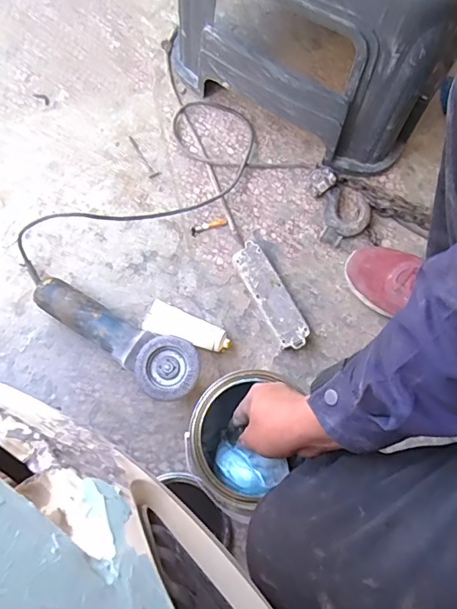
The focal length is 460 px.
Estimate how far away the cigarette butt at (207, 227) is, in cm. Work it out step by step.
Endpoints: (190, 232), (227, 220)
True span ≈ 6.6 cm
Apparent span = √((227 - 190)² + (232 - 220)²) = 39 px
Depth = focal length · true span / apparent span = 460 · 6.6 / 39 = 77.8 cm
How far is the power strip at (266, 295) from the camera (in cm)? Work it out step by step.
Endpoints: (242, 248), (301, 348)
True span ≈ 18.8 cm
Apparent span = √((301 - 242)² + (348 - 248)²) = 116 px
Depth = focal length · true span / apparent span = 460 · 18.8 / 116 = 74.6 cm
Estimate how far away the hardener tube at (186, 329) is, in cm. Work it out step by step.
Endpoints: (147, 312), (228, 348)
True span ≈ 14.2 cm
Apparent span = √((228 - 147)² + (348 - 312)²) = 89 px
Depth = focal length · true span / apparent span = 460 · 14.2 / 89 = 73.4 cm
